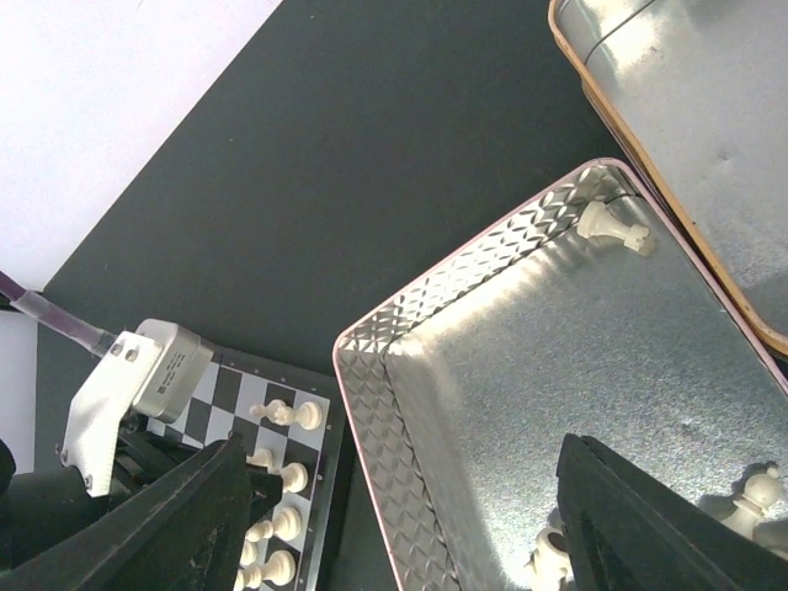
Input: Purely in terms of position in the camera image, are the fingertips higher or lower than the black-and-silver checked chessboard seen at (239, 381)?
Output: Lower.
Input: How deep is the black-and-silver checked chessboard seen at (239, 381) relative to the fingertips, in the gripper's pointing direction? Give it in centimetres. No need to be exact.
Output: 23 cm.
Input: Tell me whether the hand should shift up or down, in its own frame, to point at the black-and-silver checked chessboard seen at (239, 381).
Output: Down.
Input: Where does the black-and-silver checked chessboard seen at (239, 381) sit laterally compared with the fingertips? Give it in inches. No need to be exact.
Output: 5 in left.
